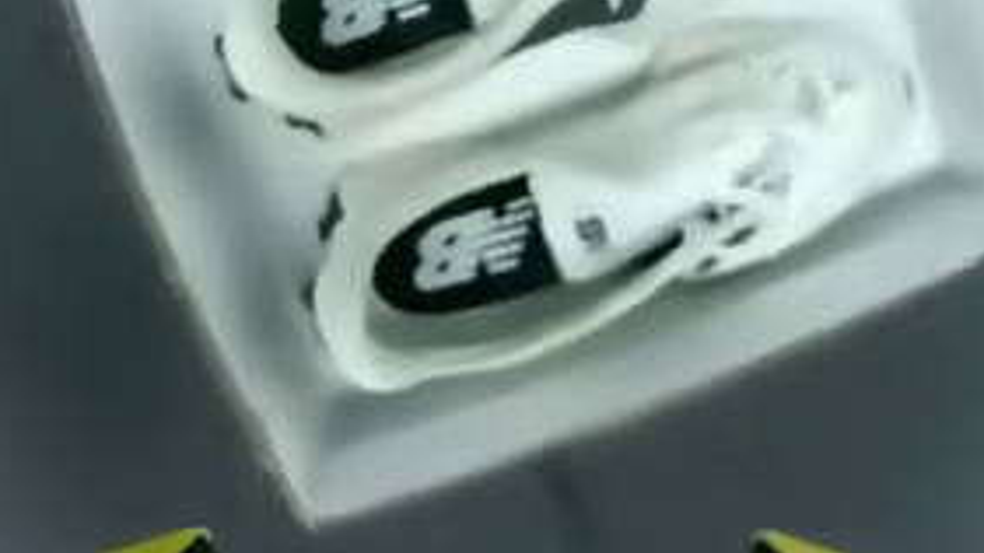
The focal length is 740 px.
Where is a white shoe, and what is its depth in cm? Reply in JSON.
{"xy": [474, 257], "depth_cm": 31.8}
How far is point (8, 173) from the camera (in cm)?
33.3
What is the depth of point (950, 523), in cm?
44.1
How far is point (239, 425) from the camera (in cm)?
37.8
